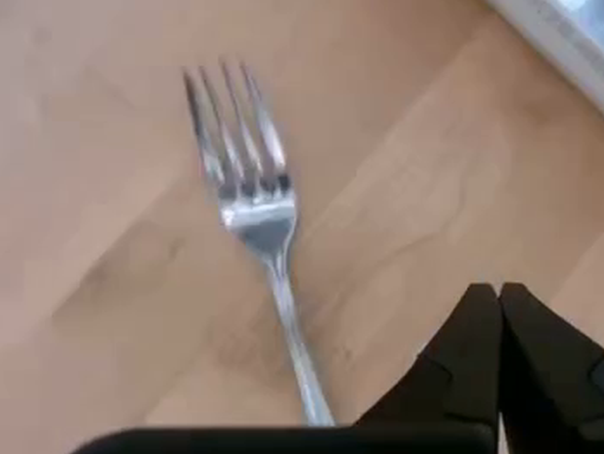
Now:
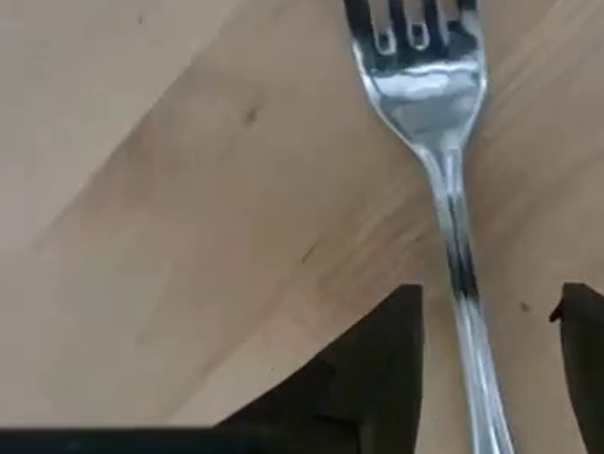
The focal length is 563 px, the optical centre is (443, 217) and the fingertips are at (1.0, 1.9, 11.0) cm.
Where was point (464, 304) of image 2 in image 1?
[297, 350]
